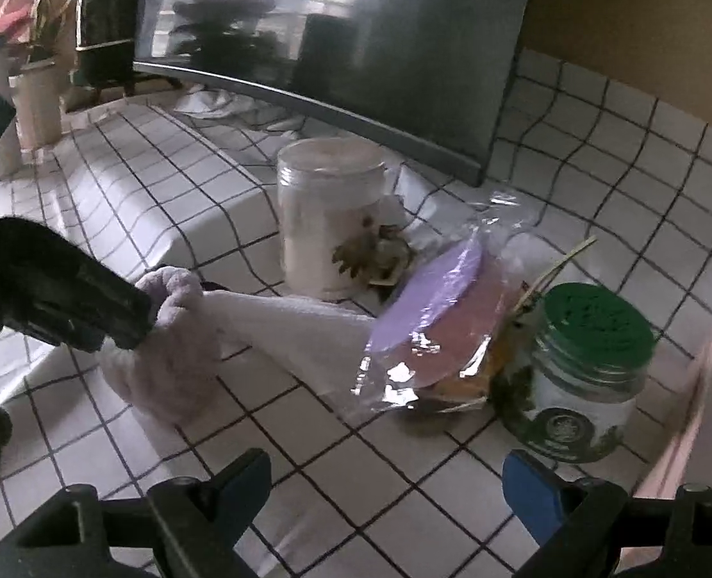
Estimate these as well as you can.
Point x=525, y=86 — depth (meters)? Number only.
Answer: 0.409
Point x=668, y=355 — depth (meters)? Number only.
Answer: 0.293
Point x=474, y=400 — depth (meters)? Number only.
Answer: 0.238
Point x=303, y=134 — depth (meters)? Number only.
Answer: 0.549
